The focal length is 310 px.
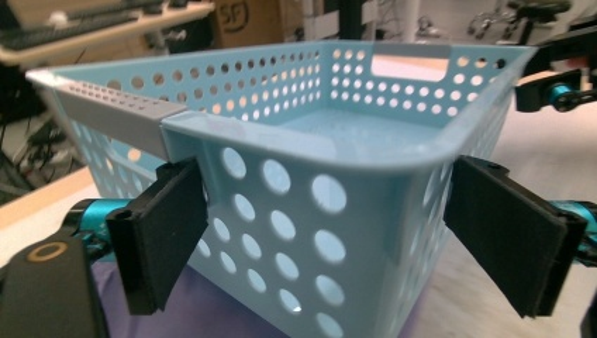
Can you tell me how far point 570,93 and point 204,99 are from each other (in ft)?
0.92

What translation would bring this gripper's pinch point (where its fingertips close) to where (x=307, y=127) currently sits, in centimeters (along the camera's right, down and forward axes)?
(0.1, -5.5, 23.9)

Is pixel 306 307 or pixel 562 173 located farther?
pixel 562 173

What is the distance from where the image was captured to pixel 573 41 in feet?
0.80

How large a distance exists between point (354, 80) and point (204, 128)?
0.31 m

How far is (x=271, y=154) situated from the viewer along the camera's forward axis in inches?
2.88

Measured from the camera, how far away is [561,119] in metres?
0.33

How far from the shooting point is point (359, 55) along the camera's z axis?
35.0cm

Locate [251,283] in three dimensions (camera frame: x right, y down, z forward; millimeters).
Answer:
(-22, 53, 140)

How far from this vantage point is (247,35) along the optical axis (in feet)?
7.63

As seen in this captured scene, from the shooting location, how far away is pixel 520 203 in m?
0.07

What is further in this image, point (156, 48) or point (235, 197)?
point (156, 48)

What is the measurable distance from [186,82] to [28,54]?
105.2cm

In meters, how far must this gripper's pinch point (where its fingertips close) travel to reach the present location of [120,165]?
0.12

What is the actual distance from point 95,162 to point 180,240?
0.14 m

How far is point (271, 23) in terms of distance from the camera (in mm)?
2404

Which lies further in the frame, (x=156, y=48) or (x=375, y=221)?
(x=156, y=48)

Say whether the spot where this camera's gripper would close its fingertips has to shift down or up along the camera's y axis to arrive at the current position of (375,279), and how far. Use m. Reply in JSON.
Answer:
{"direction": "down", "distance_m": 0.022}

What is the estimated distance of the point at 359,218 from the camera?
2.92 inches

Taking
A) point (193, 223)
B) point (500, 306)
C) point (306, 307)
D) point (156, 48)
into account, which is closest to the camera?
point (193, 223)

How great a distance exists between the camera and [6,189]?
1.15 metres

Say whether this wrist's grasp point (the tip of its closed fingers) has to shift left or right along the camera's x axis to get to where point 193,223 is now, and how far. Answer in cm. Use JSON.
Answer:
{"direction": "left", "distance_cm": 4.1}

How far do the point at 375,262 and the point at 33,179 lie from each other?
1890mm

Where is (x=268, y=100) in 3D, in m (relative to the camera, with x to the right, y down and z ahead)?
(-0.033, -0.074, 0.330)

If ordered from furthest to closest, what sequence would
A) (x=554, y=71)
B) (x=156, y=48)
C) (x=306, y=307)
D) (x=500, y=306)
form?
1. (x=156, y=48)
2. (x=554, y=71)
3. (x=500, y=306)
4. (x=306, y=307)

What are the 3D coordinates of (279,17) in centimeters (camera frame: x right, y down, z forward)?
(-15.3, -120.8, 242.9)

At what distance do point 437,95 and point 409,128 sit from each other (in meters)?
0.04
